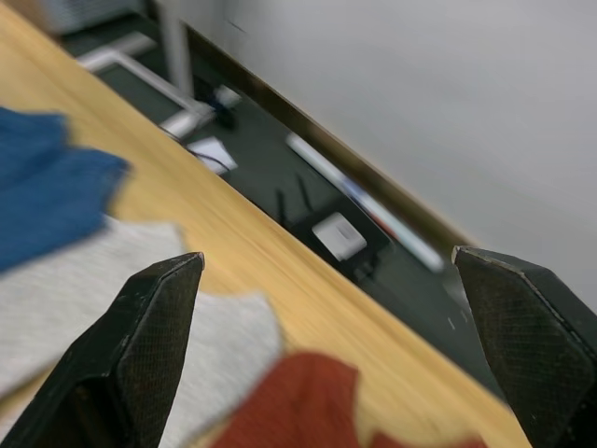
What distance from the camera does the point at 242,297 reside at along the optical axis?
0.263 m

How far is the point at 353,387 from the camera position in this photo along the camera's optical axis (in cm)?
22.9

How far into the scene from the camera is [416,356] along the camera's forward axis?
0.832 feet

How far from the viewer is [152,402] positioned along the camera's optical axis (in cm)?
7.0

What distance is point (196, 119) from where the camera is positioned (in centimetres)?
114.8

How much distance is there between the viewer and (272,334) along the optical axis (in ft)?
0.817

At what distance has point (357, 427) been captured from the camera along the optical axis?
0.722ft

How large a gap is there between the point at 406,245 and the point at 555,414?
3.365 ft

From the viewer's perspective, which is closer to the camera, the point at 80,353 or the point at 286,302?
the point at 80,353

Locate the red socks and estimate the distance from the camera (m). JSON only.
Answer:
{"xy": [298, 400], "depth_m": 0.217}

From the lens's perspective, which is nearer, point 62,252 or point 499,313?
point 499,313

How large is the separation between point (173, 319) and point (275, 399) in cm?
15.9

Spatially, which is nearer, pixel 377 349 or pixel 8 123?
pixel 377 349

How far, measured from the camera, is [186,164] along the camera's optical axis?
32.0cm

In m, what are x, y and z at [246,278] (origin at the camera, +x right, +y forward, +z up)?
(-0.038, 0.272, -0.044)

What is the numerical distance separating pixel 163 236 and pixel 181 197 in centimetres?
4.4

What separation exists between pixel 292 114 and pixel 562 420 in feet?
3.873

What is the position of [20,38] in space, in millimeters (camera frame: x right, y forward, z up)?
(-294, 381, 192)
